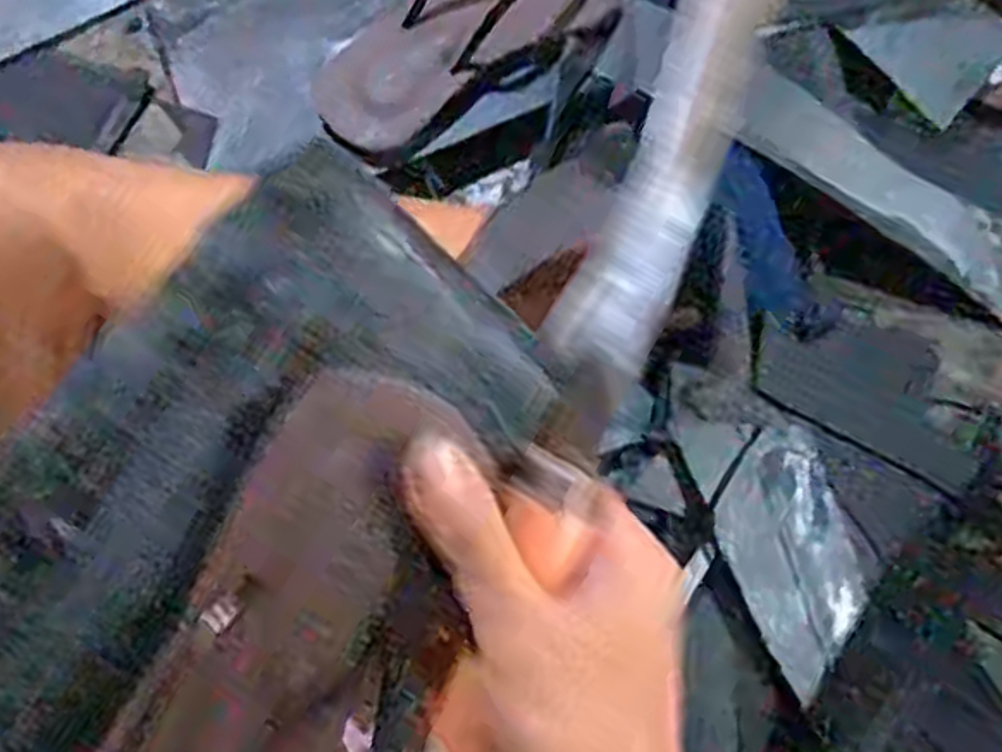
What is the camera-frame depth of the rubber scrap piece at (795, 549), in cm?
51.2
